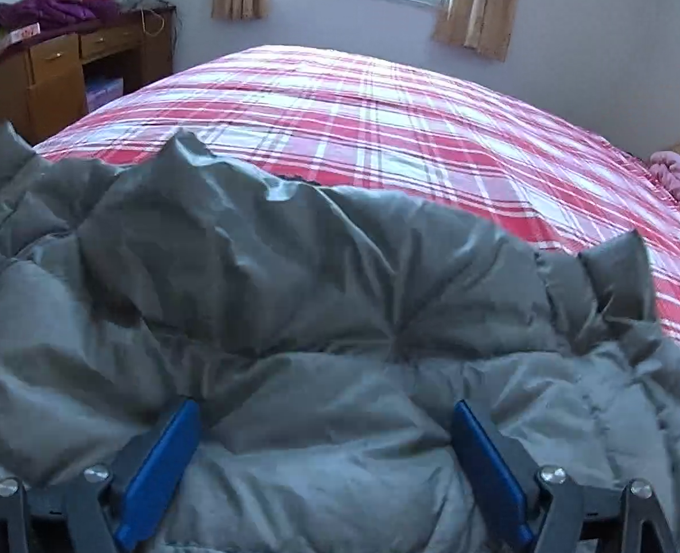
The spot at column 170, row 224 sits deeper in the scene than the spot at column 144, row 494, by 5.9cm.
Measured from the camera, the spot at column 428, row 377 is 12.3cm away.
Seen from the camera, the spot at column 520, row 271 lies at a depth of 14.7cm.
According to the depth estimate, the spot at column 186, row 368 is 11.1cm from the camera.
